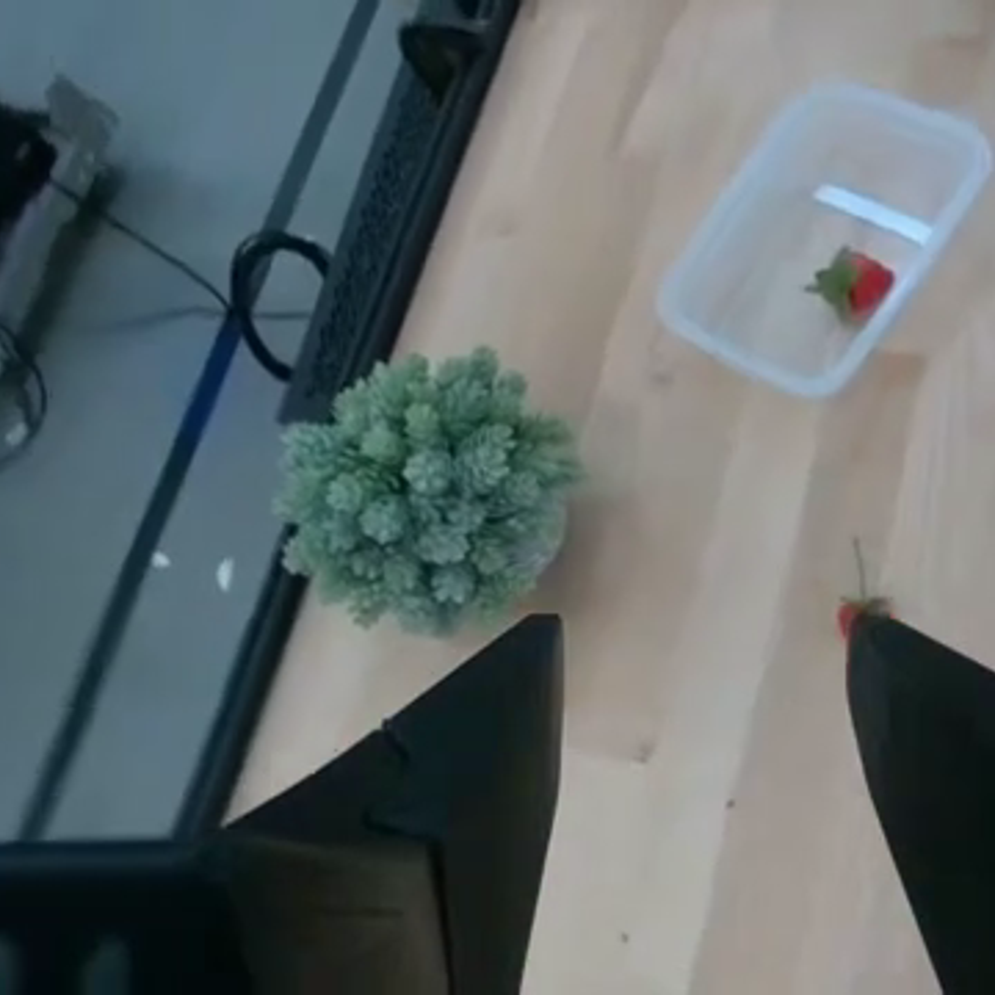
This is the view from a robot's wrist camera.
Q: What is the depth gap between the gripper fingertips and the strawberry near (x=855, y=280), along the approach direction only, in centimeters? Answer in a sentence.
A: For the fingertips to be even with the strawberry near (x=855, y=280), the arm must advance 40.0 cm.
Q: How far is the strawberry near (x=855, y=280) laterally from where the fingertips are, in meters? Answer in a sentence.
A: Measured left/right from the fingertips, the strawberry near (x=855, y=280) sits 0.109 m to the right.
